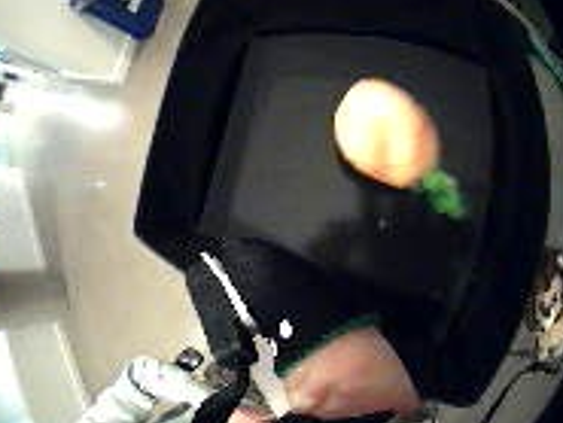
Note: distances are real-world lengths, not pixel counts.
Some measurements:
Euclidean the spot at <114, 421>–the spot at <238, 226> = 21.5 inches
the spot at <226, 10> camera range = 10.2 inches
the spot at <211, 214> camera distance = 13.6 inches
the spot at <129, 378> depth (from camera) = 15.7 inches
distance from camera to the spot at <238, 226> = 12.9 inches
